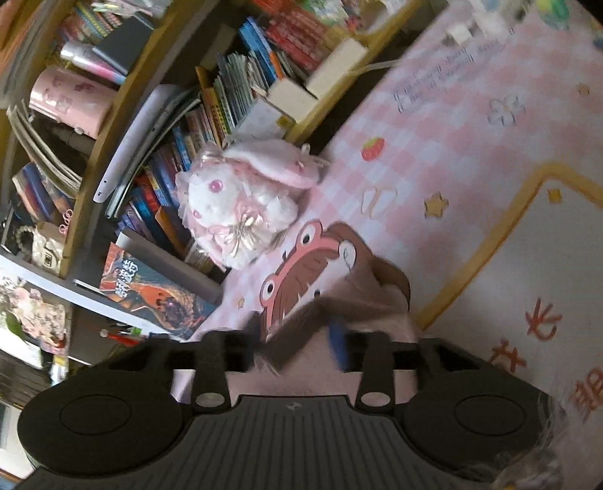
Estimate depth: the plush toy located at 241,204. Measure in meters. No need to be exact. The camera is 0.37 m from the plush toy located at 241,204.
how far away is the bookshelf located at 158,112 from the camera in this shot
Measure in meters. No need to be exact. Roughly 0.34 m.
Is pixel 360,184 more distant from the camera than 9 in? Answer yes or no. Yes.
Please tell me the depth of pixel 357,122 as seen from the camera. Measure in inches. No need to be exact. It's 15 in away.
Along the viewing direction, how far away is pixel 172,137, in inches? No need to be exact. I'd say 17 in.
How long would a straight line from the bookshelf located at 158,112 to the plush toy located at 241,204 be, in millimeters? Somewhere around 192 mm.
